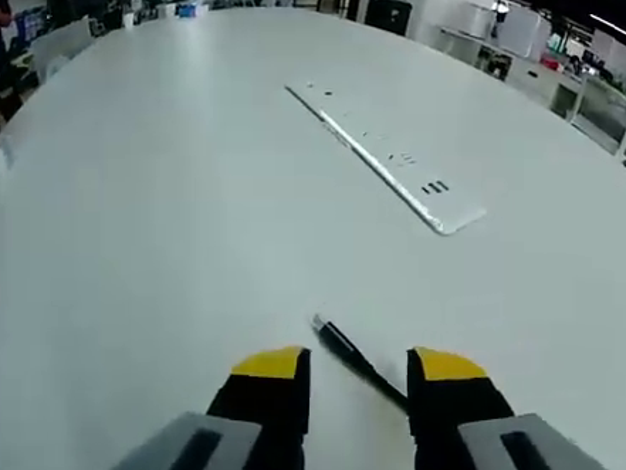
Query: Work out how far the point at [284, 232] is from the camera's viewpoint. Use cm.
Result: 18.9 cm.
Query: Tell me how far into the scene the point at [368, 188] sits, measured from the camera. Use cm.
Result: 22.5 cm.
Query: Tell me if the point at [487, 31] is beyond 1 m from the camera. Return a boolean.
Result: True
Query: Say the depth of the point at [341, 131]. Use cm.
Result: 28.6 cm.
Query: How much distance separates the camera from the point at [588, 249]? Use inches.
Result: 7.5 in.
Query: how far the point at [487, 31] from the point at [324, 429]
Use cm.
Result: 287.7 cm.
